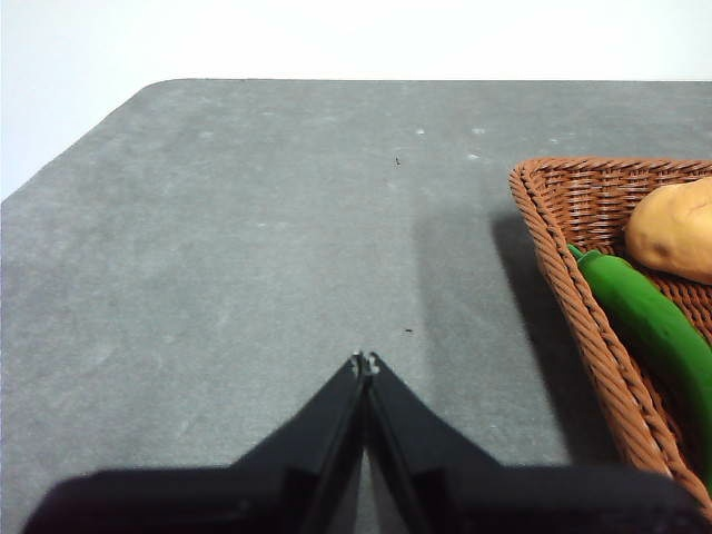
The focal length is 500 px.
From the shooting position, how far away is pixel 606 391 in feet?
0.631

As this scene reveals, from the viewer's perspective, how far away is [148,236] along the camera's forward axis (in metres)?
0.388

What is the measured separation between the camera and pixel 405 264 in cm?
36.0

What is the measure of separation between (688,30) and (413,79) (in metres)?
0.374

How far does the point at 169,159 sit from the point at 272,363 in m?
0.306

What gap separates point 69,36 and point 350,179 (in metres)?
0.492

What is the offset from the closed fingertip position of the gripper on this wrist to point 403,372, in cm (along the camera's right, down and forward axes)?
(2.1, 3.1, 14.6)

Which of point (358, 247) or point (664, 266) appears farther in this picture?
point (358, 247)

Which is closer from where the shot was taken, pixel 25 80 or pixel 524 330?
pixel 524 330

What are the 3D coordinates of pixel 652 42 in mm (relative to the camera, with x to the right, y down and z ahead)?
(394, -308, 693)

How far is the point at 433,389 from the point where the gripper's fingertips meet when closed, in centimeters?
14.5

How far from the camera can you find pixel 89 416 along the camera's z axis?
0.832ft

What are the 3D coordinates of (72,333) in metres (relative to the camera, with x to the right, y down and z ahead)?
(-0.173, 0.039, 0.301)

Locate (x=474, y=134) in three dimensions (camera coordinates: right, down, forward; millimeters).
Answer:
(121, -148, 559)

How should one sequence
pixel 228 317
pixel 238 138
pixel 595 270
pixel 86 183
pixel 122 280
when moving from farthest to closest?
pixel 238 138 > pixel 86 183 > pixel 122 280 > pixel 228 317 > pixel 595 270

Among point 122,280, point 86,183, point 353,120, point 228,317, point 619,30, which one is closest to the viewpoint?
point 228,317

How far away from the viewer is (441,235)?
39.2 cm

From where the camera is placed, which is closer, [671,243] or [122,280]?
[671,243]

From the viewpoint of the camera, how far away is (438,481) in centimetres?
5.9

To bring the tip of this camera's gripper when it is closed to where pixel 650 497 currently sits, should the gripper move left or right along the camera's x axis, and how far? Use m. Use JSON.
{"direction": "right", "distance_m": 0.030}

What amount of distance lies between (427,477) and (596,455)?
8.14 inches

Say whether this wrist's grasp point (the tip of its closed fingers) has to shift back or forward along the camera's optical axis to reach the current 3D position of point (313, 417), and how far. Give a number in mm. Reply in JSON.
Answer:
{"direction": "back", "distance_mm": 38}

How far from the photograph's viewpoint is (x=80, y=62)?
27.41 inches

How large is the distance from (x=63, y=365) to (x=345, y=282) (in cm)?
17.1

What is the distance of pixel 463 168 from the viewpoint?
0.487 meters

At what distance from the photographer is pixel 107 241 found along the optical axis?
0.381 meters

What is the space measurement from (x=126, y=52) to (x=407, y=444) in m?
0.766
